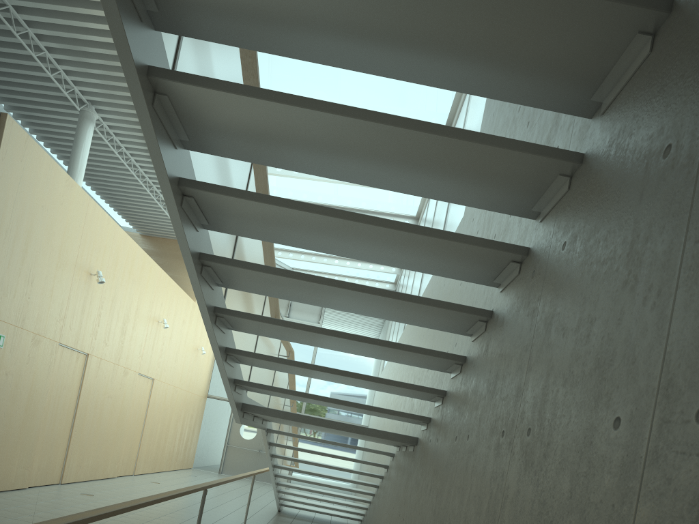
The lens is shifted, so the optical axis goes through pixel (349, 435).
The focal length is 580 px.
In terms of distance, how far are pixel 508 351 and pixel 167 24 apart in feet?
5.64

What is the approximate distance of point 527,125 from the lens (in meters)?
3.00

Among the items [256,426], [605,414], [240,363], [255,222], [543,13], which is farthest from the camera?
[256,426]

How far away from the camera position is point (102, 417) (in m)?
9.80

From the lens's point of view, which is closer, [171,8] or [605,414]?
[605,414]

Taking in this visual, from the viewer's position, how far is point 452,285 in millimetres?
4629

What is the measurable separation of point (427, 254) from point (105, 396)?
8395 mm

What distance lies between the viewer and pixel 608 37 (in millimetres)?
1616

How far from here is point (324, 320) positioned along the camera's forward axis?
55.1 ft

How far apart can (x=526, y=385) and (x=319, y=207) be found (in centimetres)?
115

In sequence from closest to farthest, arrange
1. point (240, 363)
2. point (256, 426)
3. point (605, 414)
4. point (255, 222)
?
point (605, 414) → point (255, 222) → point (240, 363) → point (256, 426)

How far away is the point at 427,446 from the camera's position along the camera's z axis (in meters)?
4.27

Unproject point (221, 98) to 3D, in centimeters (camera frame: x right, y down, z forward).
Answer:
(-44, -117, 201)

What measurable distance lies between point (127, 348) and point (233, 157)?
859cm

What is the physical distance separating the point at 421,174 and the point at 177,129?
0.98 metres

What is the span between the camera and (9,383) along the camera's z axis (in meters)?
7.00

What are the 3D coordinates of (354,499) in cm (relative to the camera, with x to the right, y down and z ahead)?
(8, 101, 913)

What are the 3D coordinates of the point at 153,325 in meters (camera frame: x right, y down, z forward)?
(-3.83, -2.16, 11.36)

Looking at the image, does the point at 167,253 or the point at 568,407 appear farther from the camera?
the point at 167,253

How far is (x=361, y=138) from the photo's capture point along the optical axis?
2.09 m

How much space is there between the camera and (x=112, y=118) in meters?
8.30

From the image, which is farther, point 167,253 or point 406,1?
point 167,253

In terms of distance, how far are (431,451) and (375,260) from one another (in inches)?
61.6
